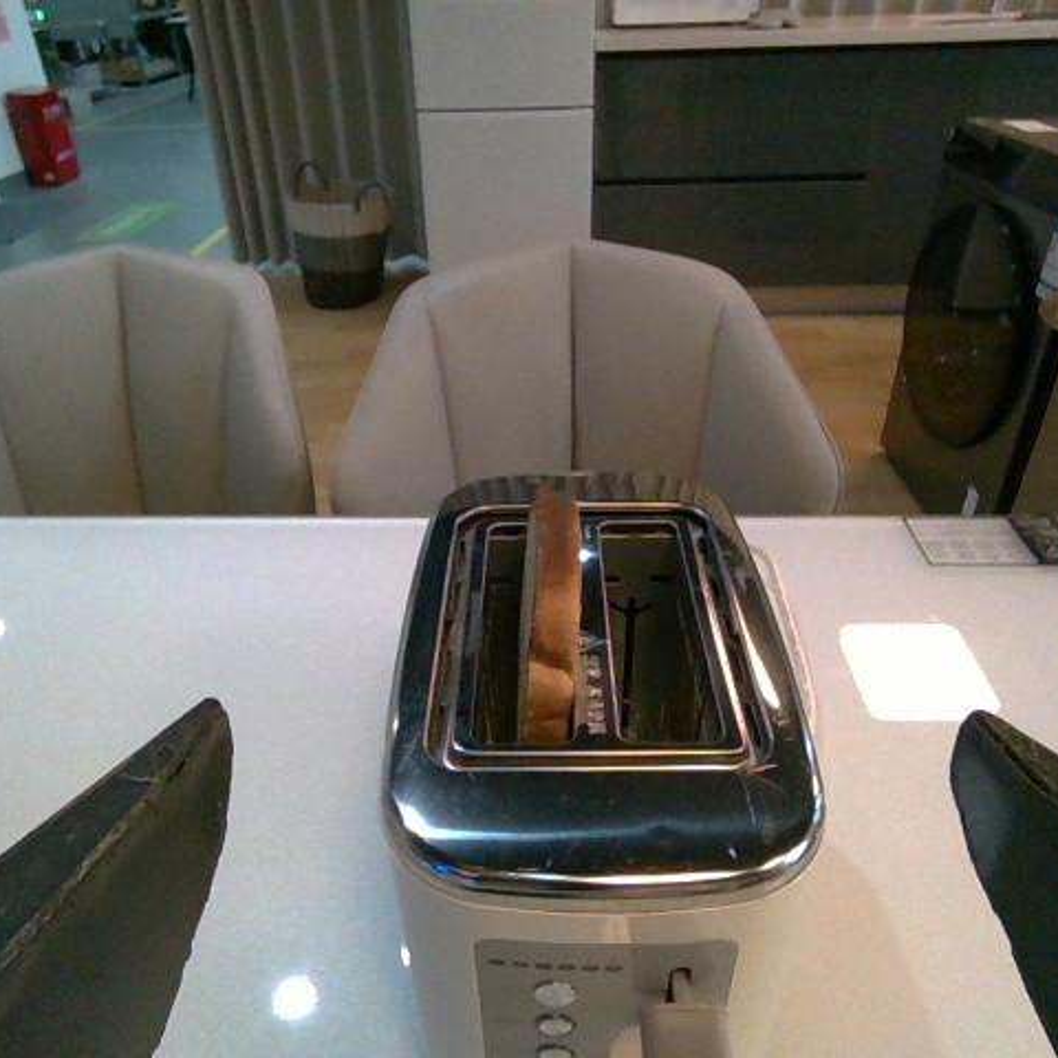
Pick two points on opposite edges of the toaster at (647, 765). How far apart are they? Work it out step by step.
True span ≈ 14.5 cm
Endpoints: (384, 765), (816, 765)
Span in pixels = 816 − 384 = 432 px
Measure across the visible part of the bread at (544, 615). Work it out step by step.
True span ≈ 2.1 cm
Endpoints: (523, 614), (578, 617)
Span in pixels = √((578 − 523)² + (617 − 614)²) = 55 px
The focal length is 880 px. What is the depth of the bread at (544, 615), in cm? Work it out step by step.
Depth = focal length × true span ÷ span in pixels = 880 × 2.1 ÷ 55 = 33.6 cm
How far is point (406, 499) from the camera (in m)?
0.86
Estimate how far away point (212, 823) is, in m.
0.09
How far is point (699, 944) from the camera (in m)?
0.27
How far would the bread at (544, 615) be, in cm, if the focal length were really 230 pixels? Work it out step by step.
Depth = focal length × true span ÷ span in pixels = 230 × 2.1 ÷ 55 = 8.8 cm
